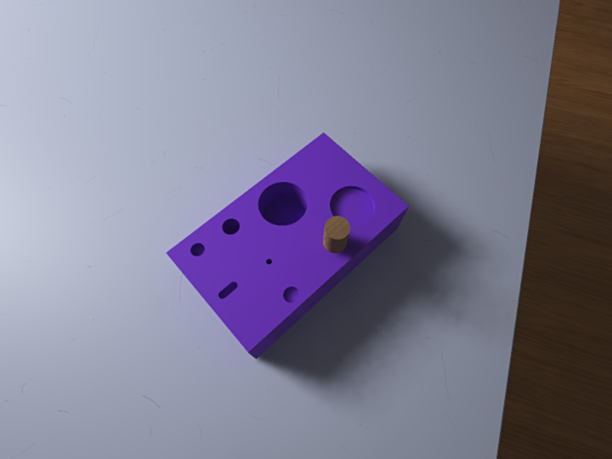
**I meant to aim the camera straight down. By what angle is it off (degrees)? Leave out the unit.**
24

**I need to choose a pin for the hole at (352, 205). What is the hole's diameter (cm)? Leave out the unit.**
5

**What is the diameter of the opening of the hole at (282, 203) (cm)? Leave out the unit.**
5

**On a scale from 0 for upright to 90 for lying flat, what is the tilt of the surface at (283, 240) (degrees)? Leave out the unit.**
90

